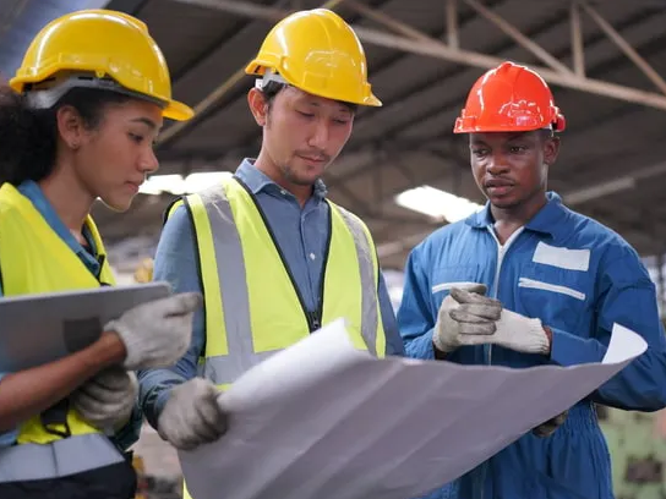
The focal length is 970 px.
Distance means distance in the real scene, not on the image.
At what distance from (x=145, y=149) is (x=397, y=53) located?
778 centimetres

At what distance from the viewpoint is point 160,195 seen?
459 inches

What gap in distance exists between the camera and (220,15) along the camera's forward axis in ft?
25.8

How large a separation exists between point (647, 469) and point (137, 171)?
28.5 feet

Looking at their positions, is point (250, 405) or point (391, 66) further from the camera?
point (391, 66)

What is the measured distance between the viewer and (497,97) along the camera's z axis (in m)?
2.37

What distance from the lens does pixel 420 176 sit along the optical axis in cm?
1285

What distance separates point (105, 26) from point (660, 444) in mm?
8821

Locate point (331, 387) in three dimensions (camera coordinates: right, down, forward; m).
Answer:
(0.00, 0.19, 1.30)

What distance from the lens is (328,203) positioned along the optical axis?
1958 mm

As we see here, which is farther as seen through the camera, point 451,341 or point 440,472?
point 451,341

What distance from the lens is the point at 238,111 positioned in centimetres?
1023

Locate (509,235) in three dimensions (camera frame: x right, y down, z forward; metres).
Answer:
(0.44, -0.03, 2.37)

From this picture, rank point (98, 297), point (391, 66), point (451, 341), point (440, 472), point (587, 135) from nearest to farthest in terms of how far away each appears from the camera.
point (98, 297) < point (440, 472) < point (451, 341) < point (391, 66) < point (587, 135)

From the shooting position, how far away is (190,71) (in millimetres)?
8886

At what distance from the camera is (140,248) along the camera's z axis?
16437 mm

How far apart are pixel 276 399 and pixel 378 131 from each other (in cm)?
1035

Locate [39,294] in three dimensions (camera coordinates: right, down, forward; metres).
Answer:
(-0.38, 0.06, 1.28)

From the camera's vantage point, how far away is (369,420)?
1.42 metres

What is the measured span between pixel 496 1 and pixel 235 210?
7052mm

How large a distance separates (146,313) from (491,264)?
1.14m

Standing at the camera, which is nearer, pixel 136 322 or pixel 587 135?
pixel 136 322

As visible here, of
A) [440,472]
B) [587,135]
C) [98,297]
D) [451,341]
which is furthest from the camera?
[587,135]
